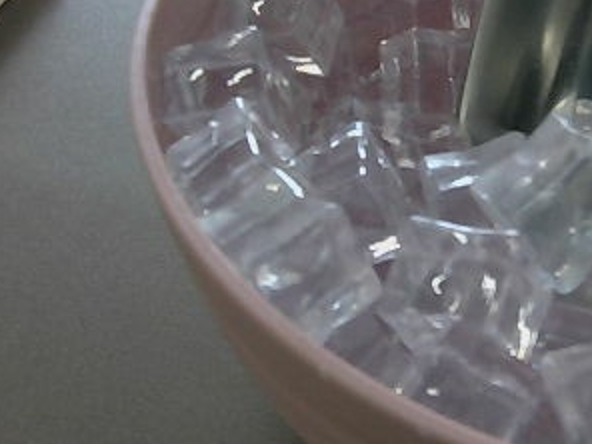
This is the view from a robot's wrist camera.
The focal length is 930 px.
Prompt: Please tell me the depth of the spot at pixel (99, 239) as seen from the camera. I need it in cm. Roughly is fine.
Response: 28 centimeters.

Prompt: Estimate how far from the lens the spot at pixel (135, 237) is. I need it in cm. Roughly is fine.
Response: Somewhere near 28 centimeters.

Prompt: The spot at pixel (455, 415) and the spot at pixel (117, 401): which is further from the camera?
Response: The farther one is the spot at pixel (117, 401).

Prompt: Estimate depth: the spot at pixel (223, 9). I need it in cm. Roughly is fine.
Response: It's 22 centimeters away.

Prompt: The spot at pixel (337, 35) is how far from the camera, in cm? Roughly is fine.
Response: Roughly 24 centimeters from the viewpoint.

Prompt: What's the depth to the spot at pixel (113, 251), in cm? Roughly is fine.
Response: Close to 28 centimeters.

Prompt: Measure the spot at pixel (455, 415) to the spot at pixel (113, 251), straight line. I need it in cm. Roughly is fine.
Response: It comes to 14 centimeters.

